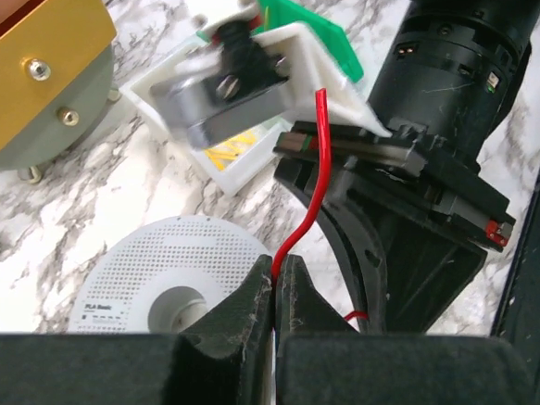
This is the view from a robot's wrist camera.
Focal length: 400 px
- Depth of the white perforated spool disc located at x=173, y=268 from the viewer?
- The white perforated spool disc located at x=173, y=268 has a depth from the camera of 38.2 cm.
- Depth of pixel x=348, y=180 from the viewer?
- Pixel x=348, y=180 has a depth from the camera of 14.0 cm.
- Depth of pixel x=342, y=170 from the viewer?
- Pixel x=342, y=170 has a depth from the camera of 14.1 cm.
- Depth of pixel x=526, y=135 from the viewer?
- Pixel x=526, y=135 has a depth from the camera of 47.4 cm.
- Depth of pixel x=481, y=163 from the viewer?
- Pixel x=481, y=163 has a depth from the camera of 46.3 cm.
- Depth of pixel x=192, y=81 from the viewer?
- Pixel x=192, y=81 has a depth from the camera of 12.4 cm.
